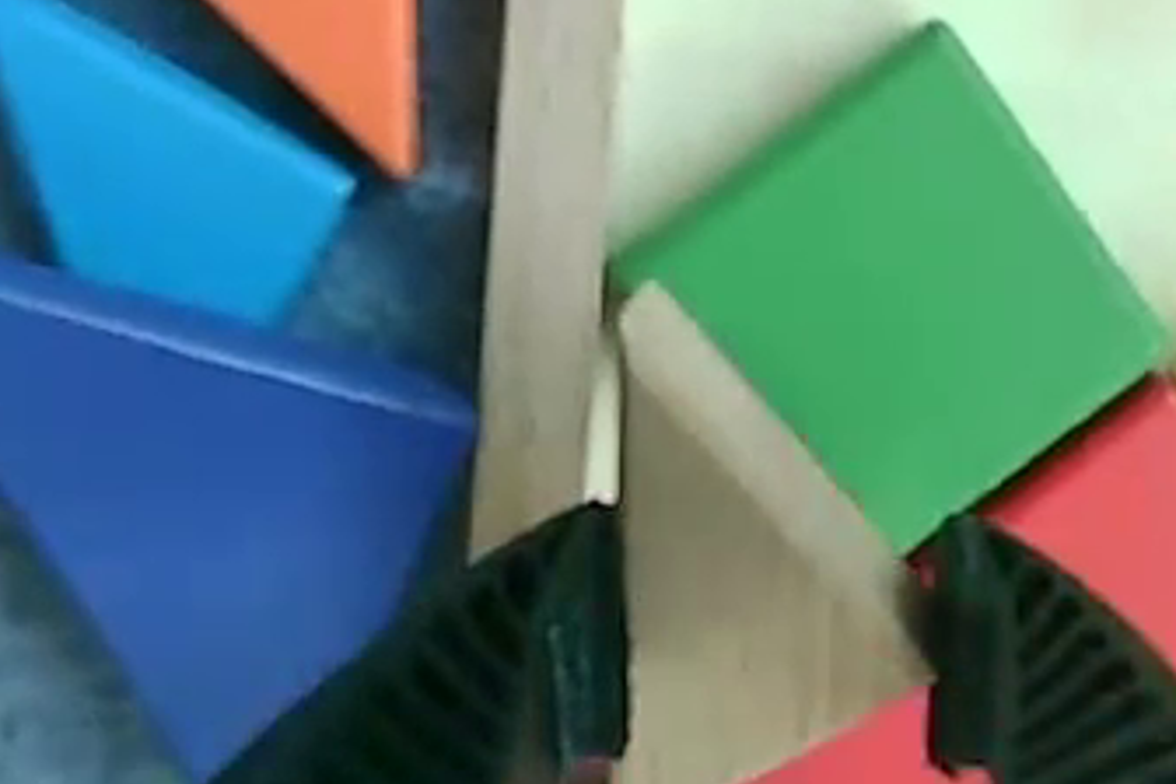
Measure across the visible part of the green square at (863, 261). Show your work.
Actual span: about 3.5 cm
Opposite edges: (772, 142), (1020, 468)
Span in the image = sqrt((1020 - 772)^2 + (468 - 142)^2) = 410 px
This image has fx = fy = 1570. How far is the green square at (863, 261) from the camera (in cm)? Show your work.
Depth = focal length * actual span / span in the image = 1570 * 3.5 / 410 = 13.4 cm
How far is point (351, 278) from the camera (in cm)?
13.7
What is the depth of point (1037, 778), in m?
0.094
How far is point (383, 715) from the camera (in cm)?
9.7
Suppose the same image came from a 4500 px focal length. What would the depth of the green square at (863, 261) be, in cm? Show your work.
Depth = focal length * actual span / span in the image = 4500 * 3.5 / 410 = 38.4 cm
